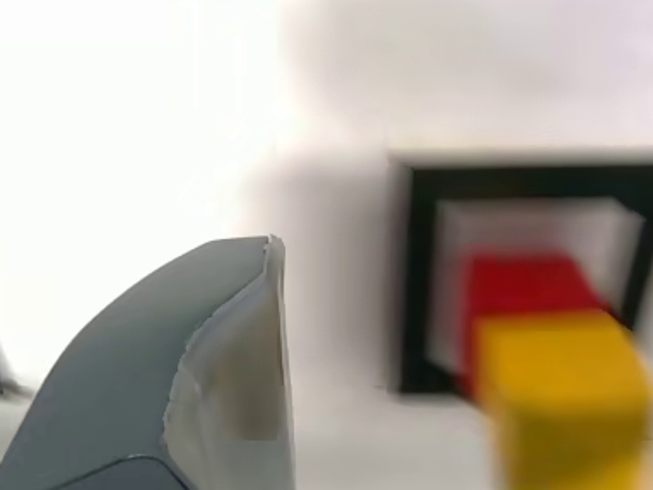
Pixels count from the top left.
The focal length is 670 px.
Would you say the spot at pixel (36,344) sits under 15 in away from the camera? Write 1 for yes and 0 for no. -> 1
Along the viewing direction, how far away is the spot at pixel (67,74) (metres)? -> The camera is 0.221 m from the spot at pixel (67,74).
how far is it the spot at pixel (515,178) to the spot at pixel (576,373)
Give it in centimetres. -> 6.9 cm or so.
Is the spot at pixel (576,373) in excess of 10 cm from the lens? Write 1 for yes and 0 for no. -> 1
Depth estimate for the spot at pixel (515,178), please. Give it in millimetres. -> Roughly 234 mm from the viewpoint.
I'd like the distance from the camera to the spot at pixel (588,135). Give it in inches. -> 8.9 in from the camera.
